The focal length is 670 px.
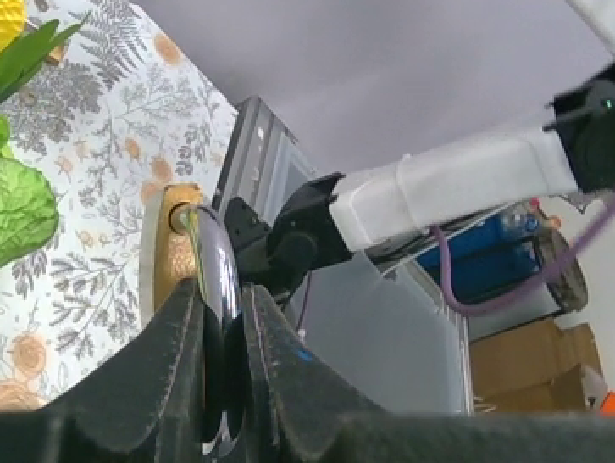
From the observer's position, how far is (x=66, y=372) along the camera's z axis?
47.3 cm

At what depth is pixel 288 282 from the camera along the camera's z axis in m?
0.627

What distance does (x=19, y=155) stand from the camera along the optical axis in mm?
510

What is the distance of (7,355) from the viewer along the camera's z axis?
0.437m

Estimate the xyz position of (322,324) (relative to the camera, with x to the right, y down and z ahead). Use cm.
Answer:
(1.7, 11.0, 79.9)

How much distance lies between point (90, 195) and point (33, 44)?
206mm

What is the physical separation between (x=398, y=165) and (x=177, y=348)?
497 mm

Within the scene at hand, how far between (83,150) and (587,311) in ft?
8.184

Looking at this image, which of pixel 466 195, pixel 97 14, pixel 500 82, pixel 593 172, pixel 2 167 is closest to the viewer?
pixel 2 167

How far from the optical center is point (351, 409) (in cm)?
8.0

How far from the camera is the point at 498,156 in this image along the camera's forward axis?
527mm

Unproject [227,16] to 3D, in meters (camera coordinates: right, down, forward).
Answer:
(-0.096, -0.260, 0.790)

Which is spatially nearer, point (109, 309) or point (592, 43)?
point (109, 309)

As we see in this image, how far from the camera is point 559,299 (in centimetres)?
248.5

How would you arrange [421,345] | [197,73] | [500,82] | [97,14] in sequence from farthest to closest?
[421,345] > [500,82] > [197,73] > [97,14]

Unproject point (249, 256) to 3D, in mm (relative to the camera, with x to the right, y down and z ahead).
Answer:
(-57, 25, 652)

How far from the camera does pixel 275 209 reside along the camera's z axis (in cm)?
81.0

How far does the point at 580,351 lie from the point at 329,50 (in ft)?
6.263

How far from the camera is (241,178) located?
2.536ft

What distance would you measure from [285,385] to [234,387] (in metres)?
0.038

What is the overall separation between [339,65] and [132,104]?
0.949 ft

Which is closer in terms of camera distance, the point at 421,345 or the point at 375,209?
the point at 375,209

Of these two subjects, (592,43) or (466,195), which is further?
(592,43)
